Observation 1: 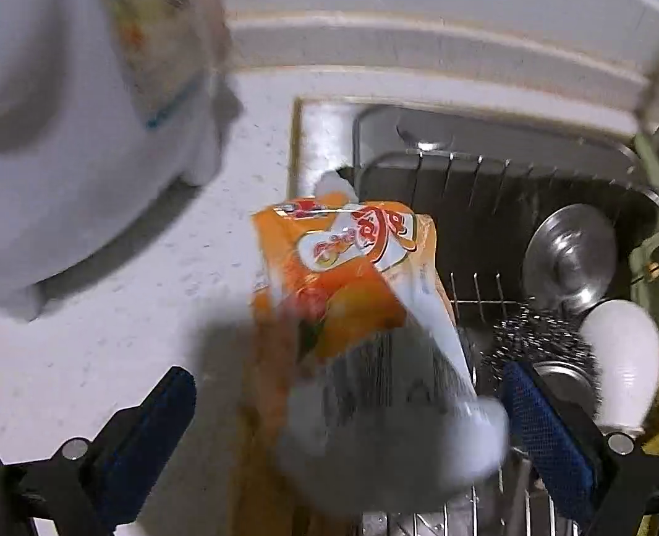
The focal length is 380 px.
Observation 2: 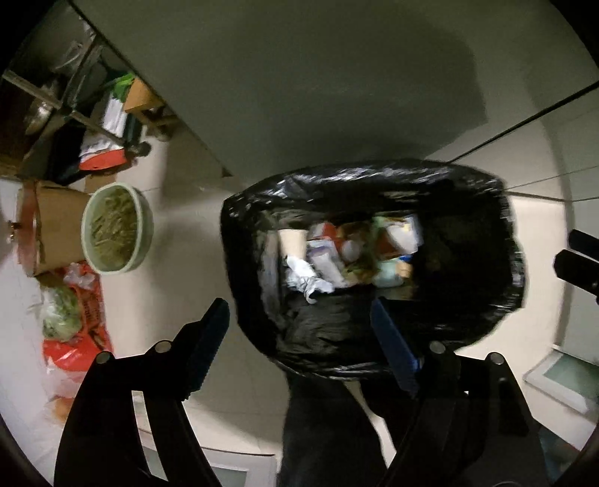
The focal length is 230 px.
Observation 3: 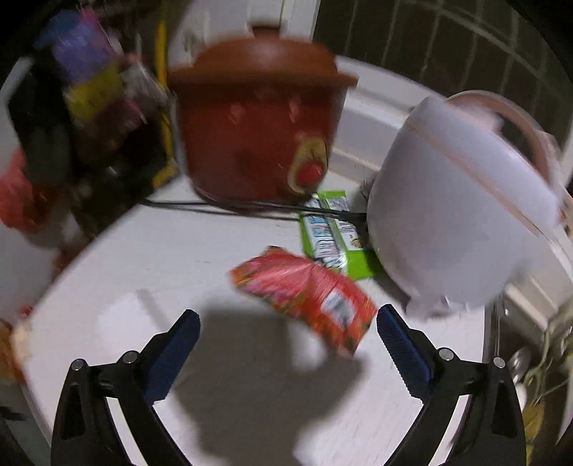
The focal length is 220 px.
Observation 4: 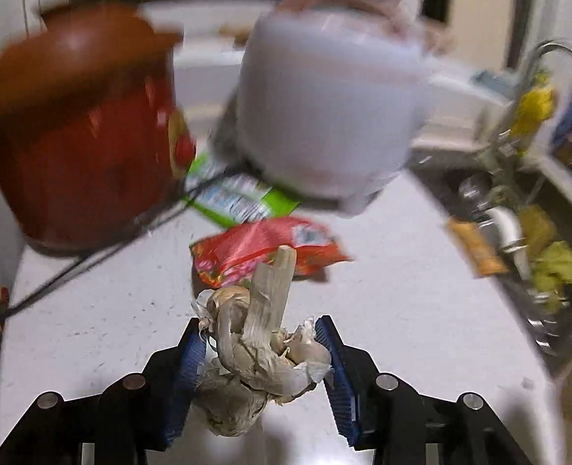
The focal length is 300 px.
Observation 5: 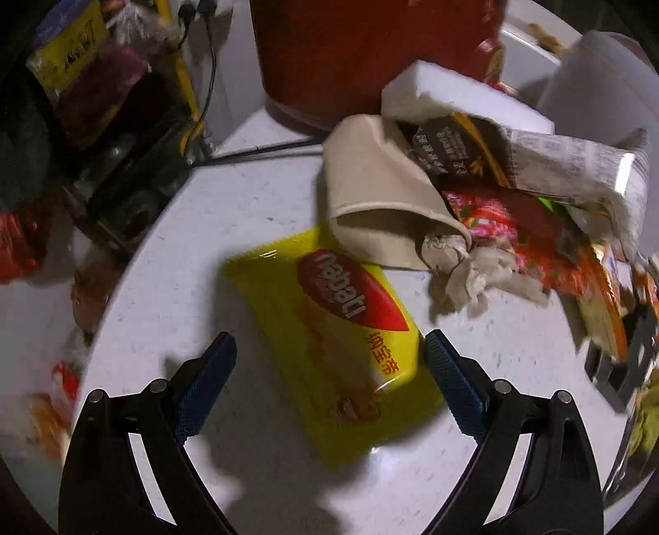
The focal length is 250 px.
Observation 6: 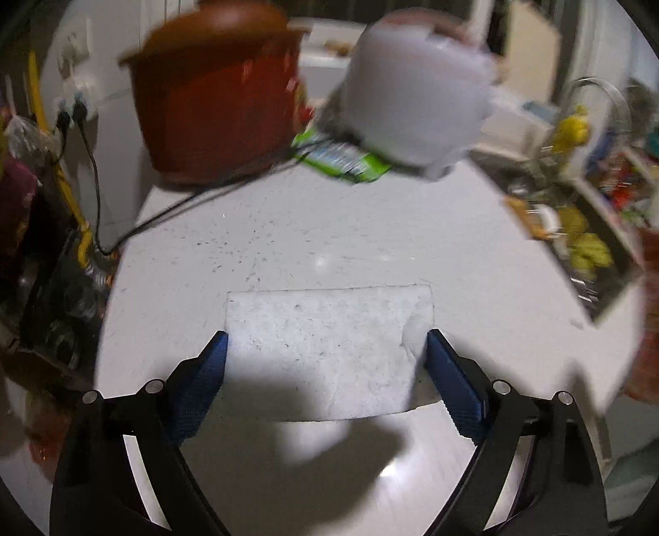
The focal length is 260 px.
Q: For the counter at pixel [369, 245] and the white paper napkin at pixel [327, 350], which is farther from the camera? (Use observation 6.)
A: the counter
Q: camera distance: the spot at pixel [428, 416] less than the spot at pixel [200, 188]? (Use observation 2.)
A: yes
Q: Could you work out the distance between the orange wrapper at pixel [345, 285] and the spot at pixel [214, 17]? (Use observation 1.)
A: 0.149 metres
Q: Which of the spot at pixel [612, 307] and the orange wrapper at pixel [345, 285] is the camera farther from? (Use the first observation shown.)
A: the spot at pixel [612, 307]
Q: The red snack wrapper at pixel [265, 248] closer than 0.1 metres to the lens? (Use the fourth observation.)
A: no
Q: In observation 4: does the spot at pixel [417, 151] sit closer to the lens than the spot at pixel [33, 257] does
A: no
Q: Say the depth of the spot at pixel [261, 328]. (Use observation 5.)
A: 0.137 metres
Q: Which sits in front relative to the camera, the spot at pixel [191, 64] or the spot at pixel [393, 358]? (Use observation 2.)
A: the spot at pixel [393, 358]
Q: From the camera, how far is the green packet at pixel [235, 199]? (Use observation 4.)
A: 0.324 metres
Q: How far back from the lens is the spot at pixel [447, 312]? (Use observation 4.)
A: 0.261 metres
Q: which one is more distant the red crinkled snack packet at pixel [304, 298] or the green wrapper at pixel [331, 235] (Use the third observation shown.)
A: the green wrapper
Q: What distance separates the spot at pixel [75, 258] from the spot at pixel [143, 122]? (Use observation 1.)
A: 0.064 metres
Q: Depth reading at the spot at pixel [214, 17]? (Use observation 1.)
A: 0.155 metres
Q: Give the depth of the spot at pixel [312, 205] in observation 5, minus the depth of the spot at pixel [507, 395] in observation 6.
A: 0.112 metres
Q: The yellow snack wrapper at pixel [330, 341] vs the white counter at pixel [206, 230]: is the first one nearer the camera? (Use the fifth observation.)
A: yes
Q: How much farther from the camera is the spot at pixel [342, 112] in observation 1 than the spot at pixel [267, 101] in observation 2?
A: 0.054 metres
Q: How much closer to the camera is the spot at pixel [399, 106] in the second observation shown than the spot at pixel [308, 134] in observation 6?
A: 0.210 metres
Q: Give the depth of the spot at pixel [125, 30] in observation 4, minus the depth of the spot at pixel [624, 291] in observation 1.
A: -0.052 metres
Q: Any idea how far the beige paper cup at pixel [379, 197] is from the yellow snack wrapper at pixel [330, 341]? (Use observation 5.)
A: 0.070 metres
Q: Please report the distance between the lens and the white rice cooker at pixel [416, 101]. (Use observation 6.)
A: 0.240 metres
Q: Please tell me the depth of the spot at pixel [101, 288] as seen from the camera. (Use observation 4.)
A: 0.233 metres
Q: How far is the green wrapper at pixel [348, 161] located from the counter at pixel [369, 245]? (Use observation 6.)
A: 0.138 metres
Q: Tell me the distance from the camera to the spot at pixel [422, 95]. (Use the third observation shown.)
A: 0.276 metres
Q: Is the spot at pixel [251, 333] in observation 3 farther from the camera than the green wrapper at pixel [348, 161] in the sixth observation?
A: no
